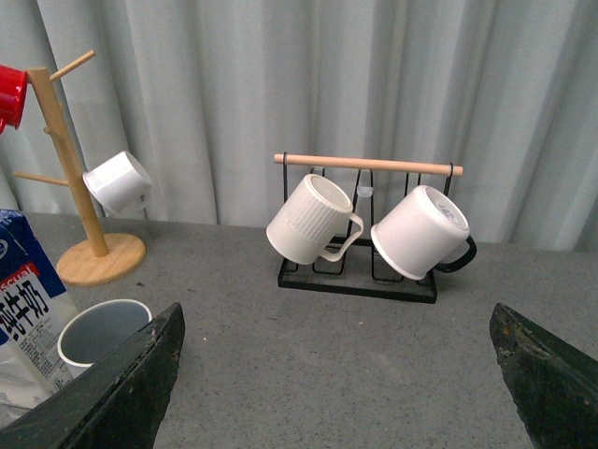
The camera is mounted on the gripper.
Comparing the cup @ column 424, row 228 and the wooden mug tree, the smaller distance from the camera belongs to the cup.
The breadth of the cup @ column 424, row 228 is about 10.9 cm.
Seen from the camera, the red mug lies at a depth of 42.4 cm.
